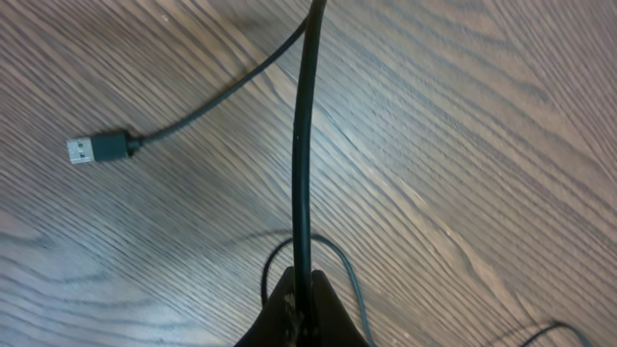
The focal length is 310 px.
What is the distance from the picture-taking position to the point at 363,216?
8.48 inches

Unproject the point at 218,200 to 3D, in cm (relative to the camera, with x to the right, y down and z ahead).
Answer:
(-5.6, 1.7, 19.4)

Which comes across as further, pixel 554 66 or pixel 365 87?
pixel 554 66

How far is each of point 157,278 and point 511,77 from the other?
273 millimetres

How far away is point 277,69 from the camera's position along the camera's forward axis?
7.31 inches

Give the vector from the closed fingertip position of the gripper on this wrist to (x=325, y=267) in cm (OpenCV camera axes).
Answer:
(1.2, 3.1, 12.2)

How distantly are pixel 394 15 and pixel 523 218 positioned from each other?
18.2cm

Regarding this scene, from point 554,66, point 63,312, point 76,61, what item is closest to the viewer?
point 76,61

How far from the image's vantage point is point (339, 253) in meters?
0.22

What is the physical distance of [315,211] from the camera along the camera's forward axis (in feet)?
0.68

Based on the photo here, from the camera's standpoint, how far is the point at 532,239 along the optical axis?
249mm

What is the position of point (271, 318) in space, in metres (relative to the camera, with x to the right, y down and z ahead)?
(-0.008, 0.029, 0.063)

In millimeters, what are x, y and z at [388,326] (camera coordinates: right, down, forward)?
(60, 116, 238)

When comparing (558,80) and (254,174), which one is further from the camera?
(558,80)

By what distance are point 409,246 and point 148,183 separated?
179 mm

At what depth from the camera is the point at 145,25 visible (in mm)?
168

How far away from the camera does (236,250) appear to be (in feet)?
0.66

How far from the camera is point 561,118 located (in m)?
0.23

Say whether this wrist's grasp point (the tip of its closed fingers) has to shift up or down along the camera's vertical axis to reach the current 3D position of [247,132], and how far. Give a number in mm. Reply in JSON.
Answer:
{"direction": "up", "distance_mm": 59}

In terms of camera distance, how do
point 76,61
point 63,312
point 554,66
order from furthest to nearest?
point 554,66 > point 63,312 > point 76,61

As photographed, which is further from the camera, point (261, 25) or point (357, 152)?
point (357, 152)

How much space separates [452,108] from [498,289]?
155mm

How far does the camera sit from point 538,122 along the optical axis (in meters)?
0.23

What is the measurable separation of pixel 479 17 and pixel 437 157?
9.5 centimetres

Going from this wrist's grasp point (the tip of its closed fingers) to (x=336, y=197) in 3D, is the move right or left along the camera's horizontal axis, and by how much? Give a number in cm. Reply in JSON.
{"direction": "right", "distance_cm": 1.9}

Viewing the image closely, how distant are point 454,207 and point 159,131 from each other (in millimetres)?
205

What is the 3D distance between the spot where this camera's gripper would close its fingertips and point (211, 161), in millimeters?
117
